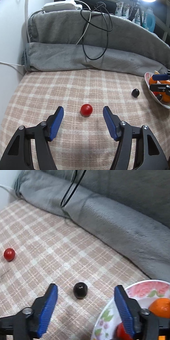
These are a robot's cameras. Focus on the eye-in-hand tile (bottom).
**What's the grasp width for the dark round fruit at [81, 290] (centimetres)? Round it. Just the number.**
2

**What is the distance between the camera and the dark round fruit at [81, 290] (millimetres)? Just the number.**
176

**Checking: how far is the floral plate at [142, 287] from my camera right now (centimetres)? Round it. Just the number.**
16

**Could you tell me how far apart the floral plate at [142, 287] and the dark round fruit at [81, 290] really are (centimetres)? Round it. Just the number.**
9

